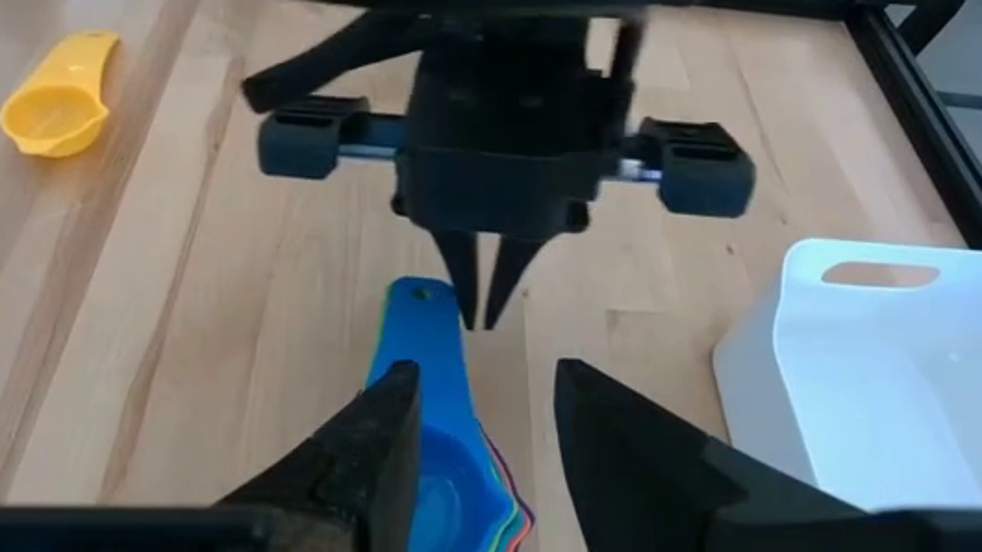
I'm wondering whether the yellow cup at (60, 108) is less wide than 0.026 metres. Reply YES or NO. NO
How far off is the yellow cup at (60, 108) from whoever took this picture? 35.1 centimetres
